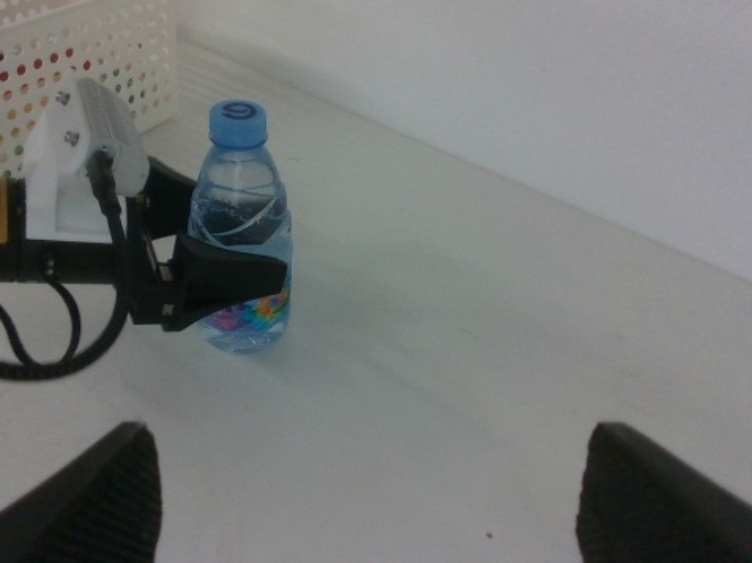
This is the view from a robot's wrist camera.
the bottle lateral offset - left by 6 cm
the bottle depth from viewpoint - 39 cm
